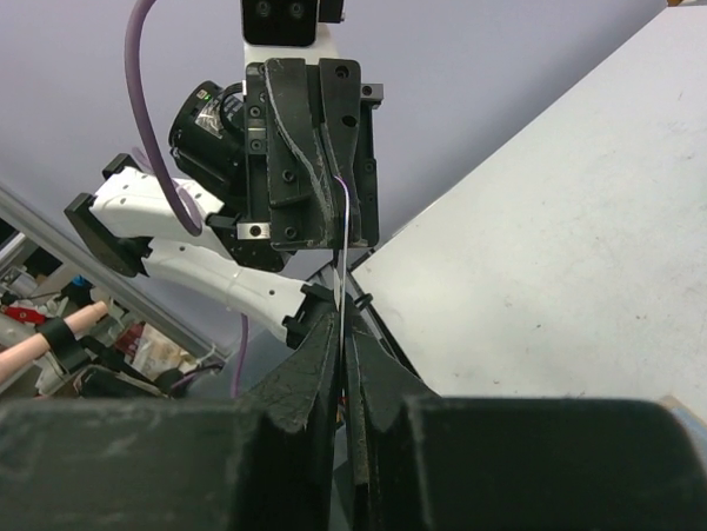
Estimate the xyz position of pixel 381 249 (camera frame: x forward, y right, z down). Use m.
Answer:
(0.809, 0.049, -0.029)

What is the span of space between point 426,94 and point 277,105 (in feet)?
2.030

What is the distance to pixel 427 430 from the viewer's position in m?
0.035

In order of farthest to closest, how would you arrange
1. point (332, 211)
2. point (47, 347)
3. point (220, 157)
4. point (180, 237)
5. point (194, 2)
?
1. point (47, 347)
2. point (194, 2)
3. point (180, 237)
4. point (220, 157)
5. point (332, 211)

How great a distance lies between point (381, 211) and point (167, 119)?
39.1 centimetres

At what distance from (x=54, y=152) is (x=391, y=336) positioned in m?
0.545

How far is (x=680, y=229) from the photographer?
0.492m

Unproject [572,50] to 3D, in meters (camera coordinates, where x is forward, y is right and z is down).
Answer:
(0.820, 0.390, -0.384)

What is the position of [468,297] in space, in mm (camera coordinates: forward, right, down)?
(609, 151, 42)

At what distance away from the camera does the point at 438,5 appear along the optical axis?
0.723 m

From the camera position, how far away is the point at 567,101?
0.771 metres

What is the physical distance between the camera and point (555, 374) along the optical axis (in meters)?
0.468

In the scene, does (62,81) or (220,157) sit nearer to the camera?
(220,157)

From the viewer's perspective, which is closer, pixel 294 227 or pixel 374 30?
pixel 294 227

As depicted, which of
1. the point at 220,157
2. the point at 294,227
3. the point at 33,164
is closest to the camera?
the point at 294,227

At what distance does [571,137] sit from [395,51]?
30.4cm

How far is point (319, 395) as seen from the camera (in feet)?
0.273

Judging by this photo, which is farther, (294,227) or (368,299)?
(368,299)

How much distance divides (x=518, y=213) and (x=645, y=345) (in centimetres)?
27.5

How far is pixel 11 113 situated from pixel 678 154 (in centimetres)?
86.2

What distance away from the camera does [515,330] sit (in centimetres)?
53.1

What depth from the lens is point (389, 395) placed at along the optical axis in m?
0.082

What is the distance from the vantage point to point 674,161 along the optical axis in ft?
1.821
